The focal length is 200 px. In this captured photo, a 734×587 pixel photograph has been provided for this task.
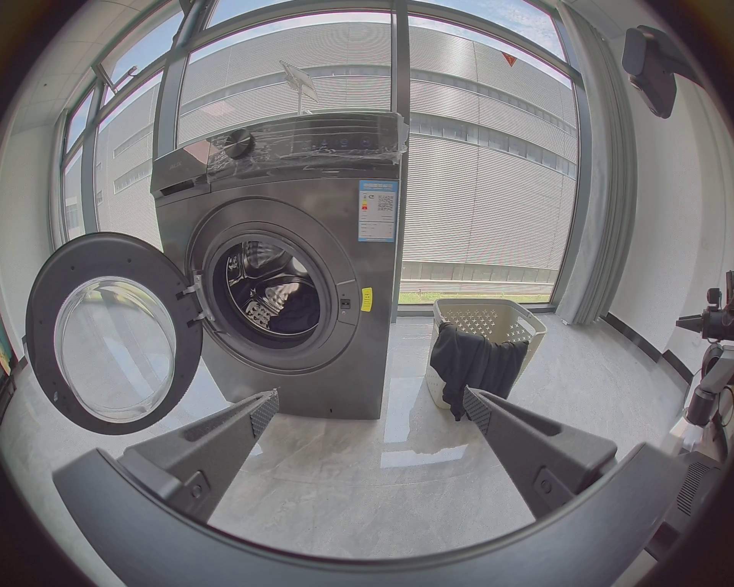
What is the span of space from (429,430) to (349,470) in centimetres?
29.4

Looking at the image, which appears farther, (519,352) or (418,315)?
(418,315)

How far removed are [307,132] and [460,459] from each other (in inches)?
35.70

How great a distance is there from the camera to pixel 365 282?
396mm

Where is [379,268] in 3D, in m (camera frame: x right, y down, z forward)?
(0.025, -0.048, 0.384)

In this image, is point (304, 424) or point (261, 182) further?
point (304, 424)

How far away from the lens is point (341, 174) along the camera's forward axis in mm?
308

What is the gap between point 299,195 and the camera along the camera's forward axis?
1.058ft

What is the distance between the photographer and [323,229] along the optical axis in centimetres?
35.4

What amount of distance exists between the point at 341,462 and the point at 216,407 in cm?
52.3

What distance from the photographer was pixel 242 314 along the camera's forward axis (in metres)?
0.508

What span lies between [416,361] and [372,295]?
2.047 ft

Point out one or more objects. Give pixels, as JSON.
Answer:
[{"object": "drum", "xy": [267, 291]}]

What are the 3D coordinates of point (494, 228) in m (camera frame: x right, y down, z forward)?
(0.831, -0.425, 1.120)

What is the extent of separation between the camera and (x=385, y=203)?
1.087ft

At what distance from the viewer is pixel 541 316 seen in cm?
124.6

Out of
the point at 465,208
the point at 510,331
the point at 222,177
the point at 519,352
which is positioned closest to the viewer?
the point at 222,177

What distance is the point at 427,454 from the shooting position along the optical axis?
496 mm
